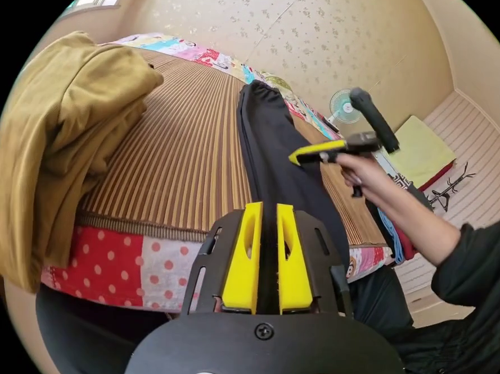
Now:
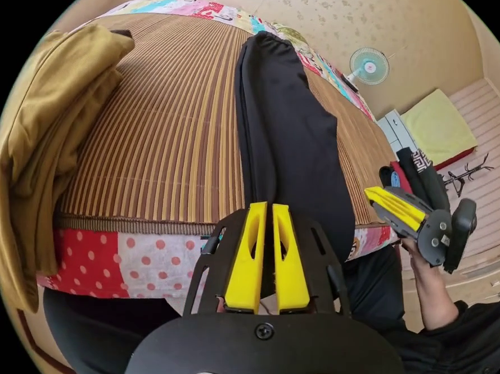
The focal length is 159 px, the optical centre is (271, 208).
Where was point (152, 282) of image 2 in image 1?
[170, 289]
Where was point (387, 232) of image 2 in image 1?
[380, 252]
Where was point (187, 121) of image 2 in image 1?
[204, 152]
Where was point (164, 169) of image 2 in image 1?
[188, 188]
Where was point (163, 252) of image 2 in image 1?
[186, 259]
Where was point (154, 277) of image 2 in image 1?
[174, 284]
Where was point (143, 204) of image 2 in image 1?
[169, 213]
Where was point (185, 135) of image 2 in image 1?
[203, 163]
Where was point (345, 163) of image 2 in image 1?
[333, 192]
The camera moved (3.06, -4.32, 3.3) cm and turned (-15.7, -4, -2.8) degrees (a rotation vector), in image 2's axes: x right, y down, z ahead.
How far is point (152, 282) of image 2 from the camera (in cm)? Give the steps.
Same point in image 1: (170, 289)
Lens distortion: too large to triangulate
Depth by eye ~ 14.4 cm
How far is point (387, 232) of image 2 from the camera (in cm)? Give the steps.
Same point in image 1: (380, 252)
Lens distortion: too large to triangulate
Depth by eye ~ 49.8 cm
